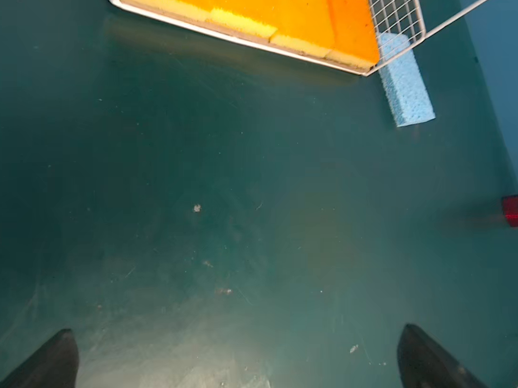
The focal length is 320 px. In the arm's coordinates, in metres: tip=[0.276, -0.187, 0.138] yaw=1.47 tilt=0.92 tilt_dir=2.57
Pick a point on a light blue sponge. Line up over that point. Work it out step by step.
Light blue sponge: at (401, 75)
Going straight down, the gripper lands at: (131, 304)
Offset right in the image ≈ 0.306 m
Offset up in the image ≈ 0.234 m
Image right, in the arm's axes = (cos(yaw), sin(yaw)) = (cos(1.47), sin(1.47)) = (0.101, 0.995)
Image up, in the arm's axes = (-sin(yaw), cos(yaw)) = (-0.995, 0.101)
Move = offset right × image right + offset up × image up = 0.306 × (0.101, 0.995) + 0.234 × (-0.995, 0.101) = (-0.202, 0.328) m
Target = tip + move = (0.276, -0.187) + (-0.202, 0.328) = (0.074, 0.141) m
Distance to move = √((-0.202)² + 0.328²) = 0.385 m
Lined up before moving (within 0.02 m)? 0.385 ≥ 0.02, so no
